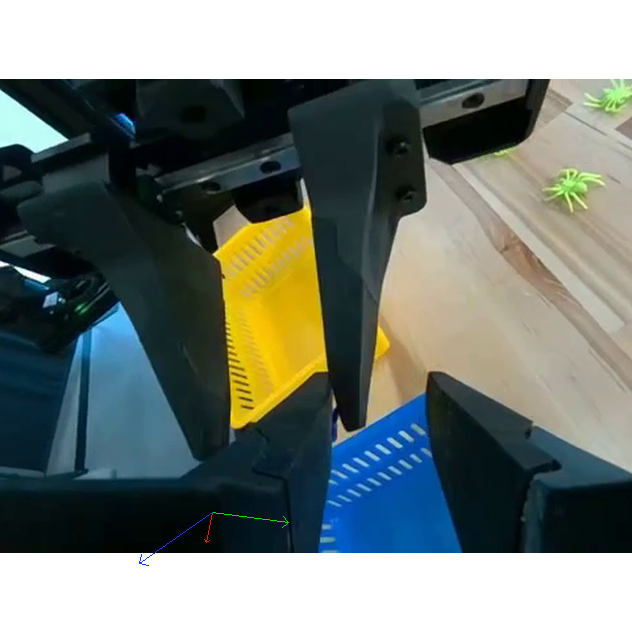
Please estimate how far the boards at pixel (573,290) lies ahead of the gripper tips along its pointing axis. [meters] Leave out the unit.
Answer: 0.139
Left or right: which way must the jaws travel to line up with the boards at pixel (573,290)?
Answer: right
